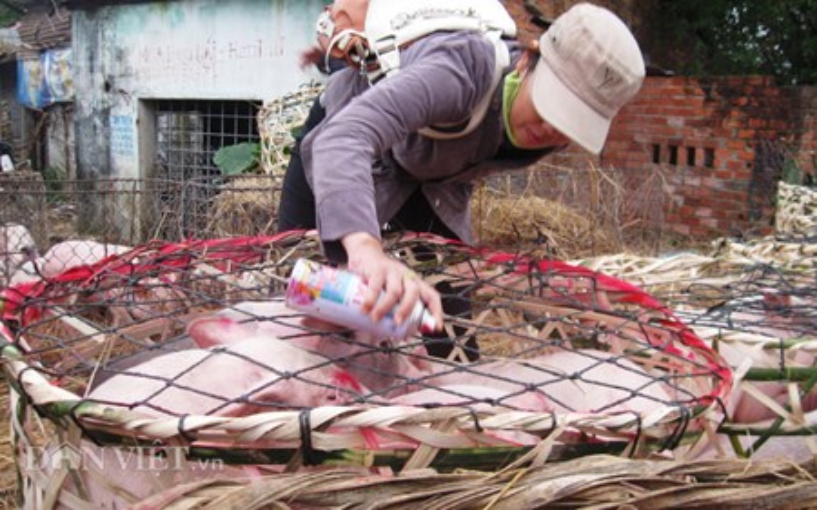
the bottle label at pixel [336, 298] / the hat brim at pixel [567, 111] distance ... 0.65m
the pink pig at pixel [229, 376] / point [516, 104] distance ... 0.91m
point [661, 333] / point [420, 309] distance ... 0.51m
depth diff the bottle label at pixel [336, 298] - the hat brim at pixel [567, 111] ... -0.39m
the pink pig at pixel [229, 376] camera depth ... 2.01m
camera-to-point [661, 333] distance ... 2.32m
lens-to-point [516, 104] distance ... 2.61m
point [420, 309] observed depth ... 2.05m
